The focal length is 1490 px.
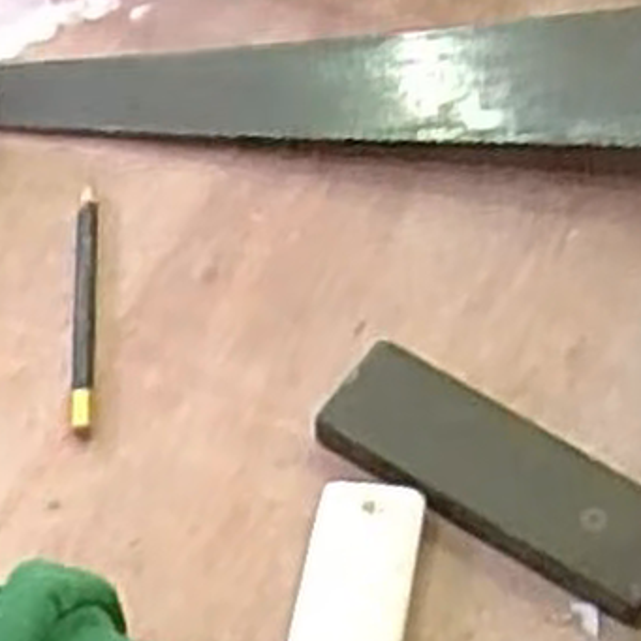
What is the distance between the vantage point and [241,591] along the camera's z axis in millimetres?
584

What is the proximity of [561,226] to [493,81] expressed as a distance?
7.9cm

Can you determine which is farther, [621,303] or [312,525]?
[621,303]

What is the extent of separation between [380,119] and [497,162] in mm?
60

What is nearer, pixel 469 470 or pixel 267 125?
pixel 469 470

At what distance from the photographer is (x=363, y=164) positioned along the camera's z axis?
70.7cm

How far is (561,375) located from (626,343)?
36 millimetres

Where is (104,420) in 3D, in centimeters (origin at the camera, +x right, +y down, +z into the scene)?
(-8.9, 4.1, 63.2)

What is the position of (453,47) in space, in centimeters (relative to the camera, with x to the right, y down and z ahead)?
(6.5, -13.4, 72.2)

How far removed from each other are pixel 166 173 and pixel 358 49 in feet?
0.362

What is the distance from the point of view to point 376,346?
0.636m

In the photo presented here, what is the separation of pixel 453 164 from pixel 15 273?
0.680 ft

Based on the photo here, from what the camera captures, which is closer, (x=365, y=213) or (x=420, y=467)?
(x=420, y=467)

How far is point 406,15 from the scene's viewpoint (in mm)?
797

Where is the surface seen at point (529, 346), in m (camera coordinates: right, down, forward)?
(0.093, 0.012, 0.658)

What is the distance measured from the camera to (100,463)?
619 mm

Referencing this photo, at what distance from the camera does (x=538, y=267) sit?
0.683 m

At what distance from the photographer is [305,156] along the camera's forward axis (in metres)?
0.711

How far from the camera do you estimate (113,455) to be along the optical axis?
24.50 inches

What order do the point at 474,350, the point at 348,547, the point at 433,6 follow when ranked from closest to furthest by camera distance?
1. the point at 348,547
2. the point at 474,350
3. the point at 433,6

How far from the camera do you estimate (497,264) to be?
685 millimetres

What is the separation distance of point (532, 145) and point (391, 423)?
0.548 ft

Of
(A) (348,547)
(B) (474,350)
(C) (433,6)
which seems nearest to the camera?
(A) (348,547)
